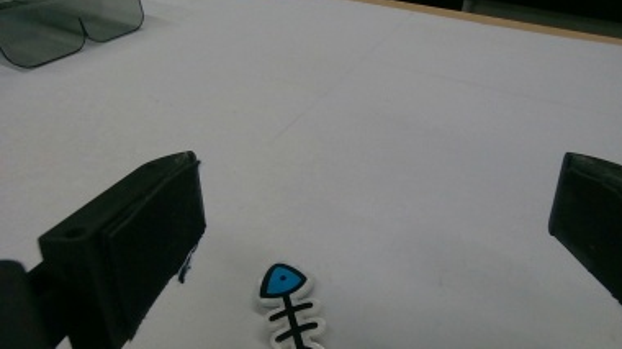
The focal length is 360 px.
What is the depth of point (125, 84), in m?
0.26
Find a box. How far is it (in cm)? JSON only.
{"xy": [66, 5], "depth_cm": 26.8}
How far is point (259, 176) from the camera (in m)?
0.19
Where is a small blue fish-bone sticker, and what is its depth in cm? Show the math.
Location: (288, 307)
Opposite edges: (267, 314), (315, 301)
Size in the image = sqrt((315 - 267)^2 + (314 - 301)^2) = 50 px
Real size: about 1.7 cm
Depth = focal length * real size / size in the image = 360 * 1.7 / 50 = 12.2 cm
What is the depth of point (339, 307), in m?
0.13
